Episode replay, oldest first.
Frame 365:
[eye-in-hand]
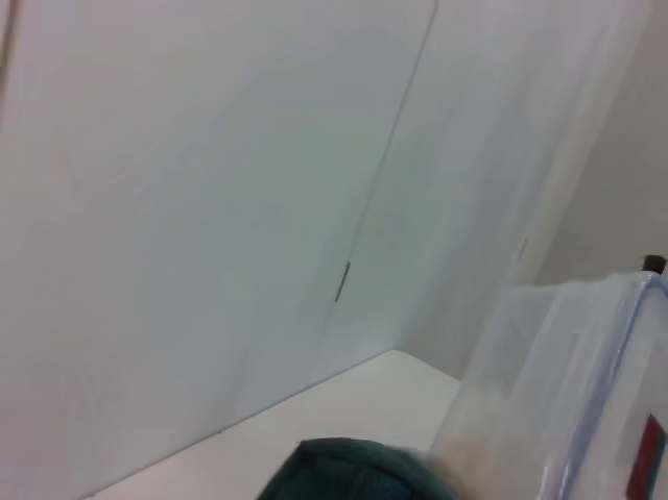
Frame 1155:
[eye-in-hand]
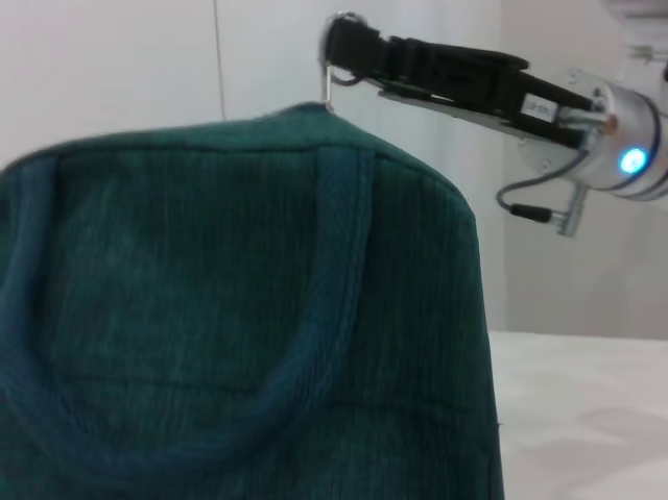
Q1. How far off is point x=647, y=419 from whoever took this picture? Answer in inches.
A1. 20.0 inches.

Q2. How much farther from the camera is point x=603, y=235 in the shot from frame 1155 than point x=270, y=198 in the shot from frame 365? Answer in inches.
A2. 37.6 inches.

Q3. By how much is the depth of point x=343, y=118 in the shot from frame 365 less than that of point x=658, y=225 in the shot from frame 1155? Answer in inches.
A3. 34.2 inches.

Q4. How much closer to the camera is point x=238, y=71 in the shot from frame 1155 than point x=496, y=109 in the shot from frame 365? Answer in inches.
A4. 4.0 inches.

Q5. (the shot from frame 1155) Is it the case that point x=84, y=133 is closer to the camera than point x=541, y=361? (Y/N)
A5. Y.

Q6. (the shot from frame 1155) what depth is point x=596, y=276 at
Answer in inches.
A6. 55.7 inches.

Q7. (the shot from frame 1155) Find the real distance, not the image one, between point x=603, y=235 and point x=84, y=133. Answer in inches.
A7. 47.3 inches.

